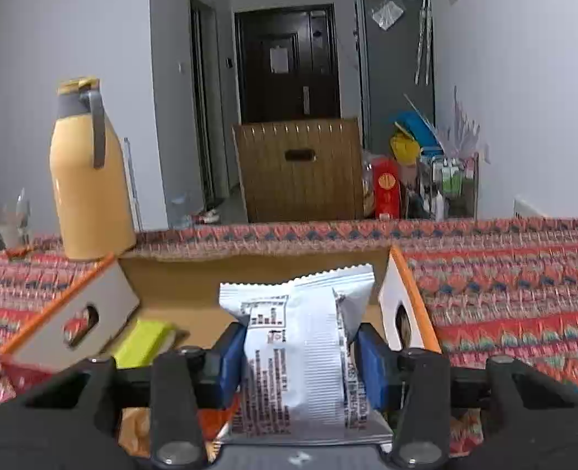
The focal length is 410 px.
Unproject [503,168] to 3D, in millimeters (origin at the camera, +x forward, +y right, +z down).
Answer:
(1637, 946, -298)

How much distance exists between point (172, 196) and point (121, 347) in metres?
2.87

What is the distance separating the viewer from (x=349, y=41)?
4509 mm

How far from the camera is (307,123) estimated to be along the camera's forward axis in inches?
51.36

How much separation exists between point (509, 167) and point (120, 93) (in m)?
2.59

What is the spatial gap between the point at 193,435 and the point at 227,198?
4.42 m

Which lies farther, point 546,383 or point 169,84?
point 169,84

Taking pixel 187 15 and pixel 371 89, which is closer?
pixel 371 89

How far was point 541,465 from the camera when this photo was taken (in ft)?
0.15

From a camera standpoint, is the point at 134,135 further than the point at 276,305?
Yes

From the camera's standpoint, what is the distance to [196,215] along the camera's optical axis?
11.791 ft

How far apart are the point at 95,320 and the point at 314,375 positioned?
1.210ft

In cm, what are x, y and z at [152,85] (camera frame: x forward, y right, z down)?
(270.8, -98.4, -106.7)

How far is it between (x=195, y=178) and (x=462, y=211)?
2.35 meters

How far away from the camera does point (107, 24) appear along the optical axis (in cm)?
257.2

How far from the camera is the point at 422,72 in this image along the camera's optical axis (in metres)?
2.88

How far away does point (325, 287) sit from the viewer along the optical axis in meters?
0.14

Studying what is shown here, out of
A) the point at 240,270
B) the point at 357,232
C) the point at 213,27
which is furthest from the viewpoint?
the point at 213,27

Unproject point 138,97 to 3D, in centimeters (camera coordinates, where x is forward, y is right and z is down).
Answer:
(274.6, -110.4, -99.5)

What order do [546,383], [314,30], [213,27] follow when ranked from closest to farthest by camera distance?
[546,383] < [213,27] < [314,30]

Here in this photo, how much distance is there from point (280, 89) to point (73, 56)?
267.2cm

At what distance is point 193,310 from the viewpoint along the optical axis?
1.580ft

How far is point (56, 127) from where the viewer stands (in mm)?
637
